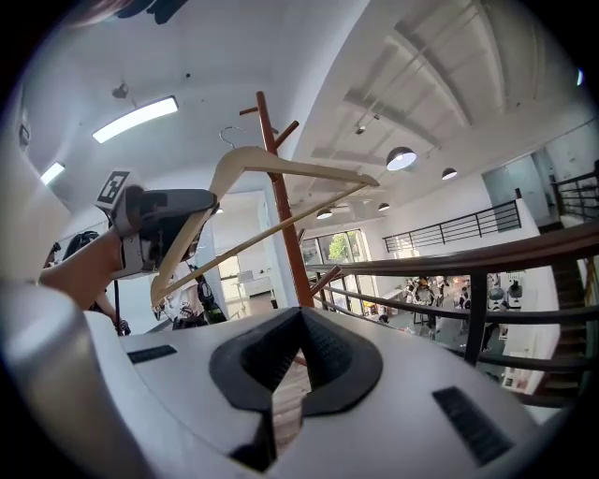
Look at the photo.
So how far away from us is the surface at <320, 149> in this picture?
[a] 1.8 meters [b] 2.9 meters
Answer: [b]
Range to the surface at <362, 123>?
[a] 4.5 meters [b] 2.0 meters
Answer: [b]
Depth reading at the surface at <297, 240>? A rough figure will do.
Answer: 0.3 meters
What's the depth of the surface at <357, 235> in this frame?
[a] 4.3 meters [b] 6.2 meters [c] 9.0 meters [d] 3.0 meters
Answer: [b]
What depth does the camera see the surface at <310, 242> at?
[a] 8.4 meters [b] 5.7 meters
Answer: [b]
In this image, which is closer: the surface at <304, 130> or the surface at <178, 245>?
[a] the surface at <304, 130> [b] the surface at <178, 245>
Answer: [b]
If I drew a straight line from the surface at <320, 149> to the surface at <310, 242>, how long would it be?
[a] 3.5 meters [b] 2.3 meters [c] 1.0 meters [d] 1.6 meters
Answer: [a]
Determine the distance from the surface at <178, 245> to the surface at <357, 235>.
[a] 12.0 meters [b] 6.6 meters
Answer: [b]
